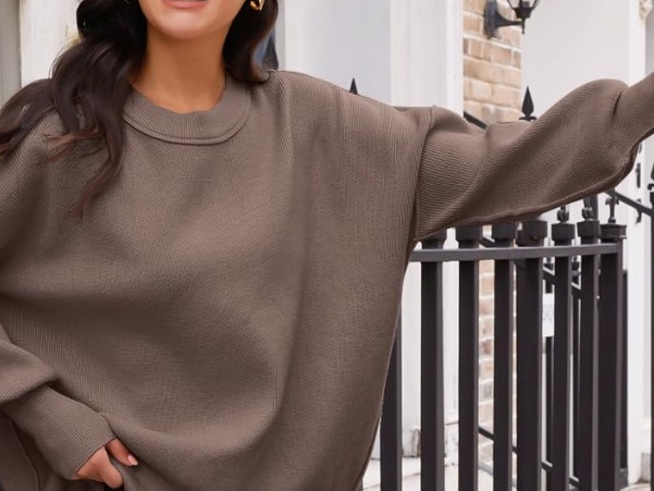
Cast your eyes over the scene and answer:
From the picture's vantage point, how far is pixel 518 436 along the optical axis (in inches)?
122

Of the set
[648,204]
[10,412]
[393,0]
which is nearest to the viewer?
[10,412]

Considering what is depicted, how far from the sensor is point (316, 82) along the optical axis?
79.0 inches

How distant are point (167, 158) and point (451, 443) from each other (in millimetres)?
4012

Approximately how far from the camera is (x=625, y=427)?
284 inches

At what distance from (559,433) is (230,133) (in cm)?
153

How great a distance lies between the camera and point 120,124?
1820mm

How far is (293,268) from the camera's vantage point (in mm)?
1878

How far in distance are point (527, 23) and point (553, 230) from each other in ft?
16.0

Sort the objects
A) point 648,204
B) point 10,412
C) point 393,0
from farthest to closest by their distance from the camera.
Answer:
point 648,204 > point 393,0 > point 10,412

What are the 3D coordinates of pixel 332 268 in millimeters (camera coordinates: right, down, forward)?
(7, 30, 1931)

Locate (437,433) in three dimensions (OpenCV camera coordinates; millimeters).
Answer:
(212, 361, 2785)

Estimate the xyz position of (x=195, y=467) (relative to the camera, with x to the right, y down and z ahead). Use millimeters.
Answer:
(-163, 276, 1791)

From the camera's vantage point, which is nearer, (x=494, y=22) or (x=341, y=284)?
(x=341, y=284)

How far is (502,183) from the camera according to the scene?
197 cm

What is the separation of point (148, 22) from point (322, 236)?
37 cm

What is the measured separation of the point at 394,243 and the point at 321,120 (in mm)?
193

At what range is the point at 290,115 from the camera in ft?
6.36

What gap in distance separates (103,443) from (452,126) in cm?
67

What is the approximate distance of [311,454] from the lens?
188cm

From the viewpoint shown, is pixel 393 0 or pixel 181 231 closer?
pixel 181 231

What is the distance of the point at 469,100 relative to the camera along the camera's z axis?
6122mm

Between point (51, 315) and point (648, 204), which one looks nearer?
point (51, 315)
